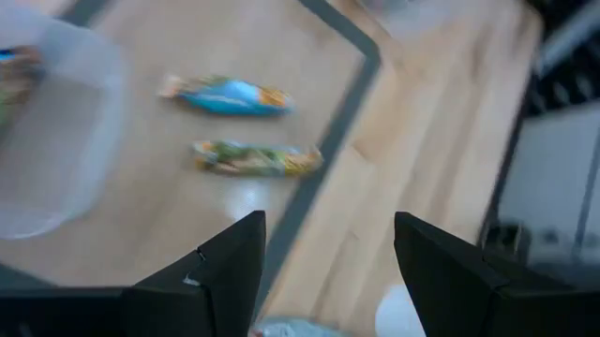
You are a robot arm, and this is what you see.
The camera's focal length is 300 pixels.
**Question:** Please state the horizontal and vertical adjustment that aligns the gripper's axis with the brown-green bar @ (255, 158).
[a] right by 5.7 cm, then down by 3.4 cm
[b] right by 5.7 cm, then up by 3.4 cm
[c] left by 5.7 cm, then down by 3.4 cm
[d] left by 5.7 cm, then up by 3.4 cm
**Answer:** c

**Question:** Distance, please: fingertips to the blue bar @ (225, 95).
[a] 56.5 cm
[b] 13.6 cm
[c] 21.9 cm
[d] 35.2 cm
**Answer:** c

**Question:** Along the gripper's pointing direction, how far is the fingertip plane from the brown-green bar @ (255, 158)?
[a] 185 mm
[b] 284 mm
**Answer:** a

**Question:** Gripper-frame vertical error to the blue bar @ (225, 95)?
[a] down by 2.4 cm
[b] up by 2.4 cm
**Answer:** b

